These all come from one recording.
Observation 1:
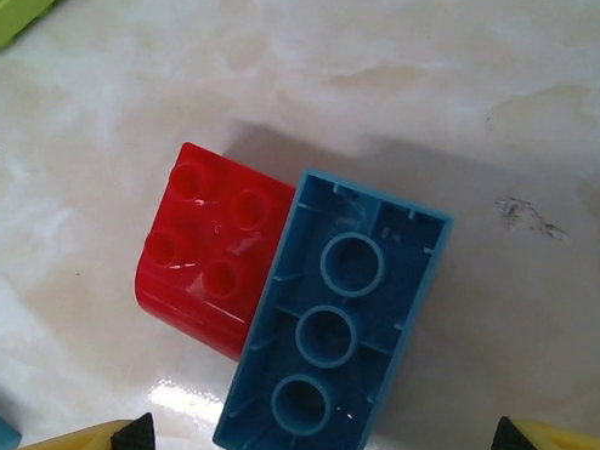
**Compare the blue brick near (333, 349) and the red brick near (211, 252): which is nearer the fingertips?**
the blue brick

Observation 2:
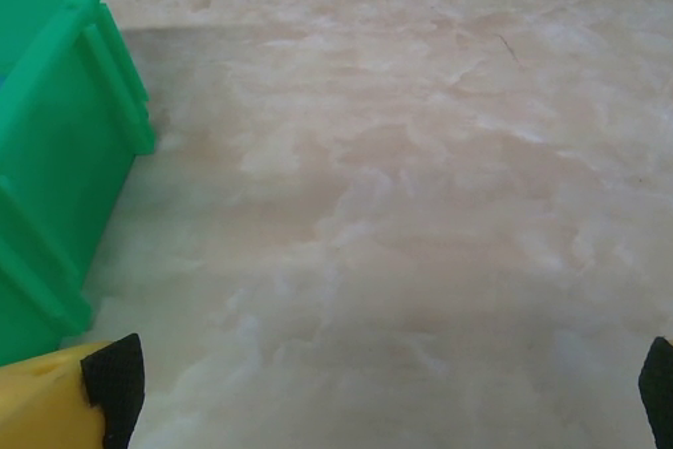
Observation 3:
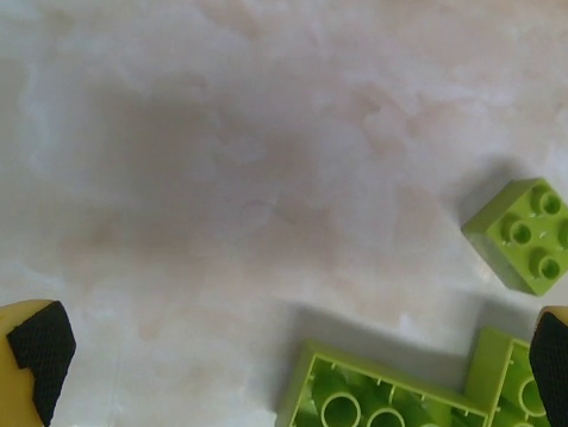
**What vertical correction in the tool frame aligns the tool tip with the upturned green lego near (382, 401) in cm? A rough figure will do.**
7 cm down

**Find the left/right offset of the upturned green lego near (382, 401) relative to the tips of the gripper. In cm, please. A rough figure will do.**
3 cm right

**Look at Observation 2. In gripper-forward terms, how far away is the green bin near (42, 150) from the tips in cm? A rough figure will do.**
9 cm

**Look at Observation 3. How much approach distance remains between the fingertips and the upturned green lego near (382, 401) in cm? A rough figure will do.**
4 cm

